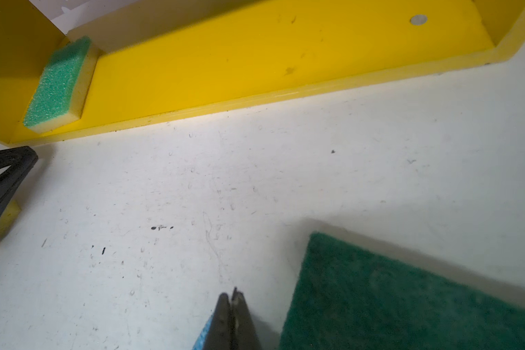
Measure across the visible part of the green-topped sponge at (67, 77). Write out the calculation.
Actual size ~ 12.4 cm
Opposite edges: (46, 131), (85, 36)
Size in pixels = sqrt((85 - 46)**2 + (131 - 36)**2) = 103 px
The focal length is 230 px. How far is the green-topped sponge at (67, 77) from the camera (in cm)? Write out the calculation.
Distance from the camera = focal length * actual size / size in pixels = 230 * 12.4 / 103 = 27.7 cm
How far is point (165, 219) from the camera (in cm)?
18.8
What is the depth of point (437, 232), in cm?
12.2
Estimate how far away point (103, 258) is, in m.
0.196
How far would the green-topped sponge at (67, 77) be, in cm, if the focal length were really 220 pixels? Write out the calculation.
Distance from the camera = focal length * actual size / size in pixels = 220 * 12.4 / 103 = 26.5 cm
